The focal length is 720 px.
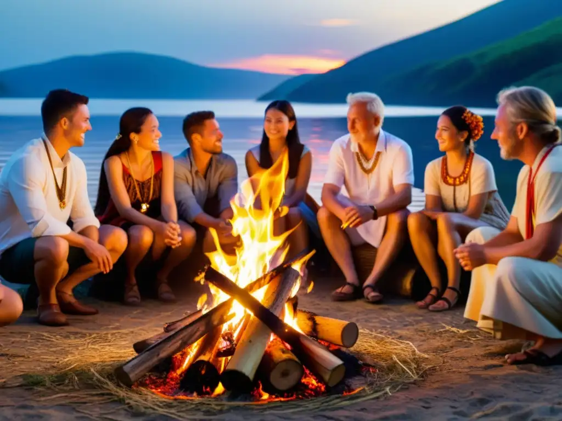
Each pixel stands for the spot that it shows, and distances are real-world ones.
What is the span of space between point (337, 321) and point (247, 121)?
99.4ft

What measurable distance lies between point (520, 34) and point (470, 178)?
13404 millimetres

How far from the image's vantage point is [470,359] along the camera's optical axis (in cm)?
427

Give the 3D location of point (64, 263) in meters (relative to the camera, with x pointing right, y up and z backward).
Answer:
(-1.57, -0.38, -5.19)

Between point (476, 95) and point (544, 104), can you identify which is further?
point (476, 95)

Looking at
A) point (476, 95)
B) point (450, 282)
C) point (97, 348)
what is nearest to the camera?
point (97, 348)

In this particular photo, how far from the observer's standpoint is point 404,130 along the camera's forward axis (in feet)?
84.3

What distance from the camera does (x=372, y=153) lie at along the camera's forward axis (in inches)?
250

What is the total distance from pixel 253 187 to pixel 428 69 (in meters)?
11.7

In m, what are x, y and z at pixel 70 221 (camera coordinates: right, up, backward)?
(-1.73, -0.09, -5.89)

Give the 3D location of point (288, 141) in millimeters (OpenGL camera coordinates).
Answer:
(69, 645, -6656)

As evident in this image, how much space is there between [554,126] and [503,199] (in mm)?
11782

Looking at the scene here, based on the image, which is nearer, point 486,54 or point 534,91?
point 534,91

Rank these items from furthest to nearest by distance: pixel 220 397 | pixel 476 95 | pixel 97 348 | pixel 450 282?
pixel 476 95
pixel 450 282
pixel 97 348
pixel 220 397

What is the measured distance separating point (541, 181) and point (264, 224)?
5.72ft

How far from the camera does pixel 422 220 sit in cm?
593

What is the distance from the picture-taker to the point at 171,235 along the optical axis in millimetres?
5902

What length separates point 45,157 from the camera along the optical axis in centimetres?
523

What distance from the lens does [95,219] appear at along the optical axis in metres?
5.60

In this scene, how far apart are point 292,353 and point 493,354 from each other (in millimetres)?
1375

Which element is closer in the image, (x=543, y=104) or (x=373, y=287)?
(x=543, y=104)

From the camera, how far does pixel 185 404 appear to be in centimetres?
341

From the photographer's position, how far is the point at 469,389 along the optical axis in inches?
143
